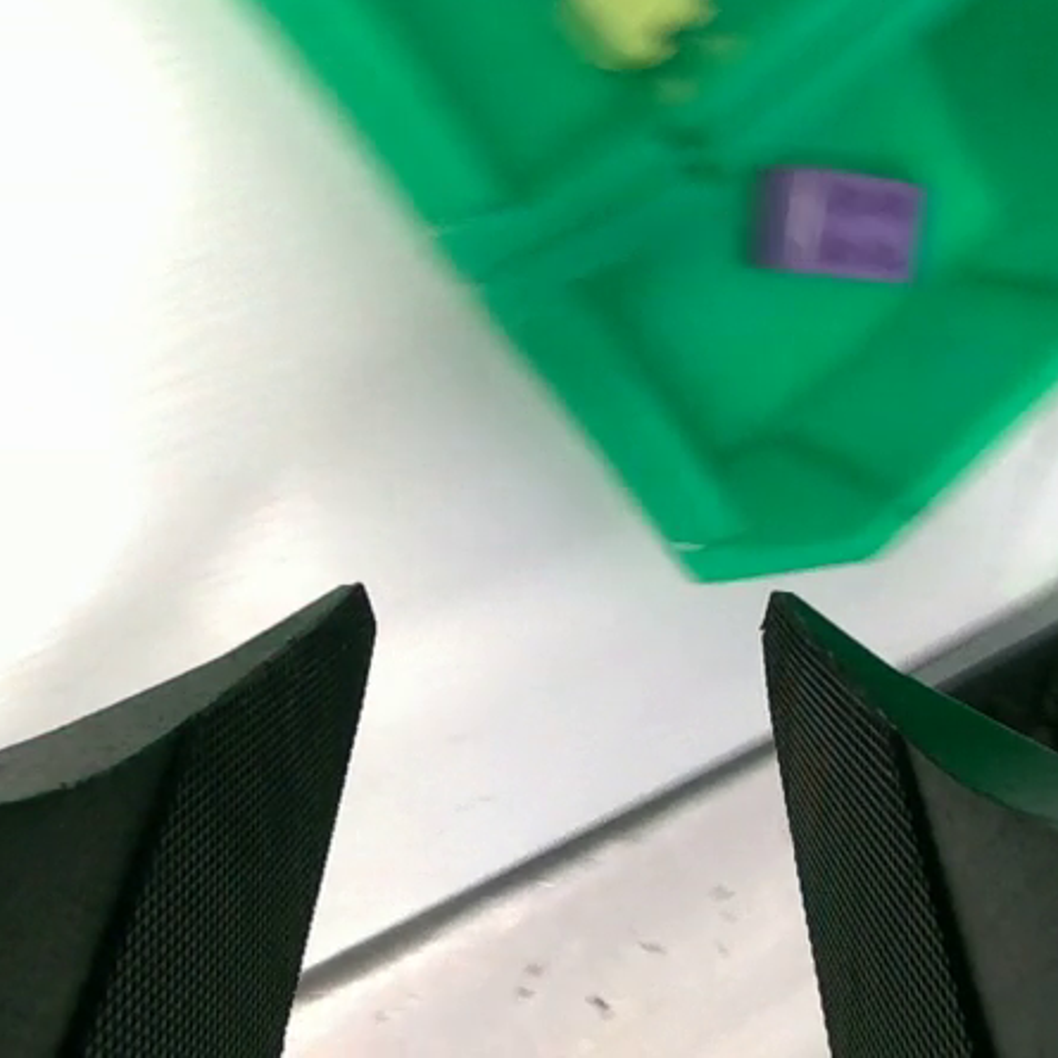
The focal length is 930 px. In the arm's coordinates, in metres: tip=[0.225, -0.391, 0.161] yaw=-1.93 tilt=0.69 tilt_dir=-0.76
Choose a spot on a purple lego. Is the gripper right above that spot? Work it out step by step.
Purple lego: at (835, 224)
Where the gripper would land: (438, 433)
Offset right in the picture: about 0.121 m
Offset up in the picture: about 0.064 m
Picture right, in the arm's axes = (cos(yaw), sin(yaw)) = (cos(-1.93), sin(-1.93)) = (-0.352, -0.936)
Picture up, in the arm's axes = (-sin(yaw), cos(yaw)) = (0.936, -0.352)
Move = offset right * picture right + offset up * picture up = 0.121 * (-0.352, -0.936) + 0.064 * (0.936, -0.352) = (0.017, -0.136) m
Goal = tip + move = (0.225, -0.391) + (0.017, -0.136) = (0.242, -0.527) m
Length of the move = sqrt(0.017^2 + (-0.136)^2) = 0.137 m
Lined up (within 0.02 m)? 0.137 >= 0.02, so no
